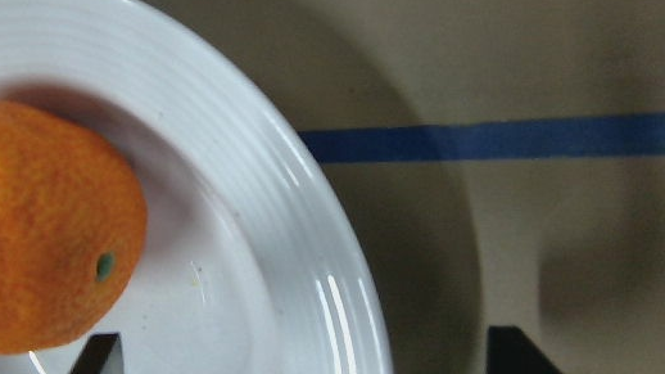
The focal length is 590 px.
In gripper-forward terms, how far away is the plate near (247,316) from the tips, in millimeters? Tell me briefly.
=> About 24 mm.
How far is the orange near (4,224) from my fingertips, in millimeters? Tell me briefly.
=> I estimate 83 mm.
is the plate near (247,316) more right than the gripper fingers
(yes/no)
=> no
